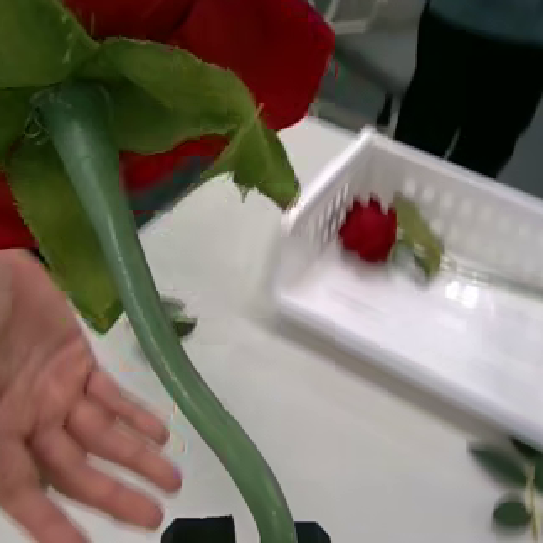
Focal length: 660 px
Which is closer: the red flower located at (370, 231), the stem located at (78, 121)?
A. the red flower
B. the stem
B
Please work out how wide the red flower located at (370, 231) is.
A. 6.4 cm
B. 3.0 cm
A
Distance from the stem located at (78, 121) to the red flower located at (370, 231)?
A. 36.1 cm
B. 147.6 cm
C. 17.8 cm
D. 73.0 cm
D
